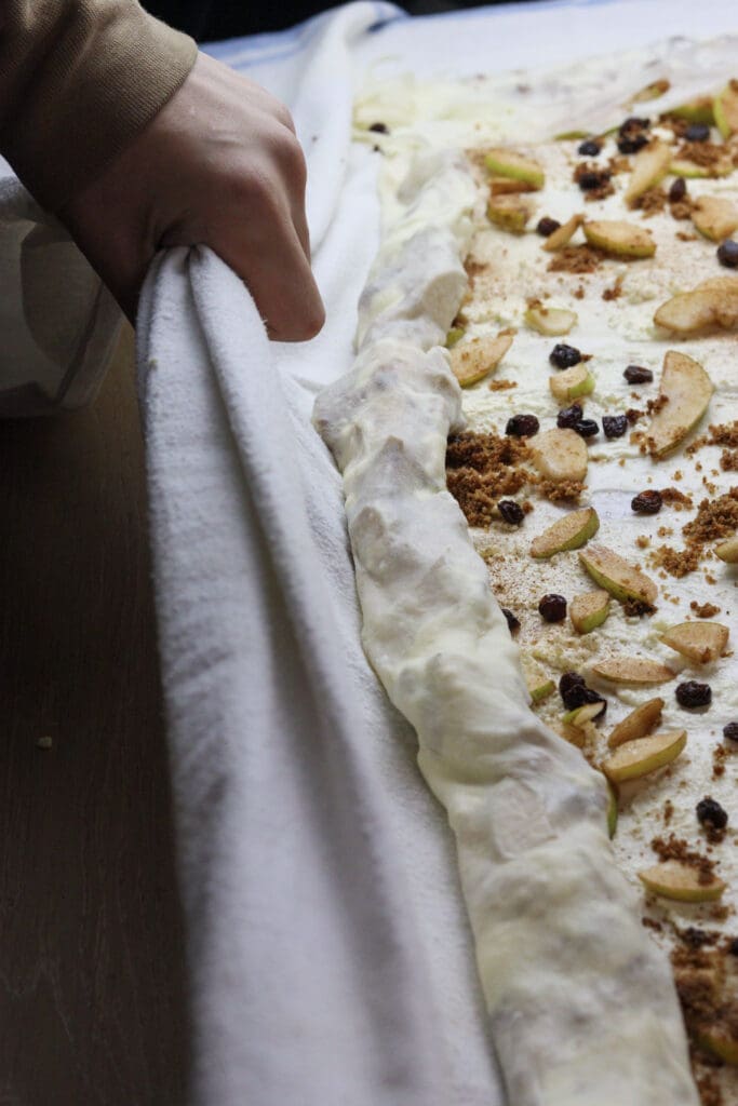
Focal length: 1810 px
Q1. The apple slice at (679, 403) is how far from the camera?
A1. 85.1 cm

Q2. Estimate depth: pixel (541, 579).
A2. 78.4 cm

Q3. Range to pixel (300, 804)?
A3. 64.1 cm

Q4. Straight-line distance, pixel (700, 837) to the apple slice at (679, 403)?
A4. 24.7 cm

Q5. For this image, is the camera closer to pixel (700, 837) or not, when compared with pixel (34, 701)?
A5. yes

Q6. How far is pixel (34, 701) from pixel (300, 804)?
A6. 20.6 cm

